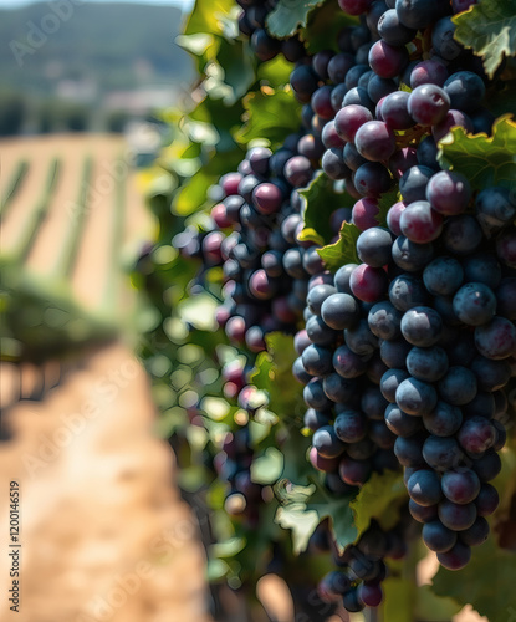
Q: What's the minimum gripper opening that fits around the dark purple grape located at column 449, row 193? Measure in mm. Roughly is fine.
A: 19 mm
Q: Find the depth of the dark purple grape located at column 449, row 193. Measure in mm. Roughly is fine.
A: 448 mm
Q: Say the depth of the green grape leaf located at column 279, row 377. Measure in mm. Roughly is fine.
A: 588 mm
